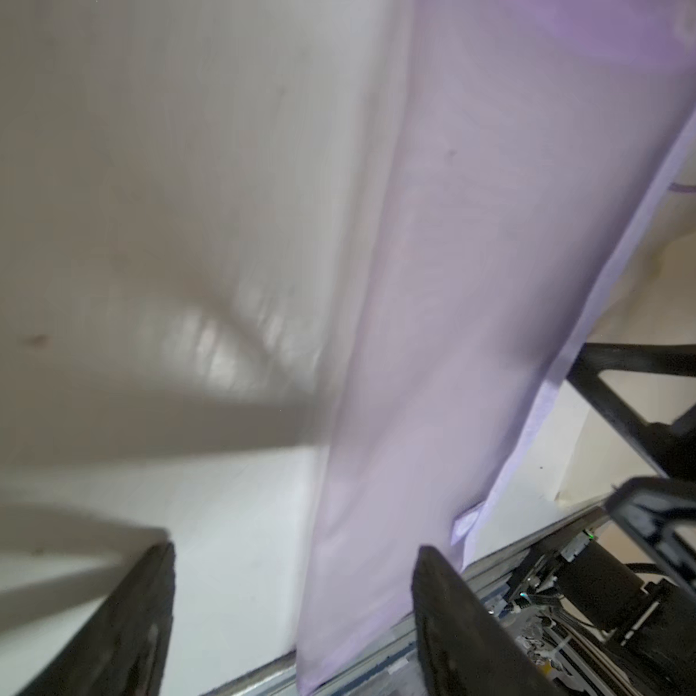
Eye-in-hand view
EE vertical move in image to aim at the purple pouch at pixel (563, 97)	up
required lateral move for the purple pouch at pixel (563, 97)	right
the purple pouch at pixel (563, 97) camera range (inches)	3.3
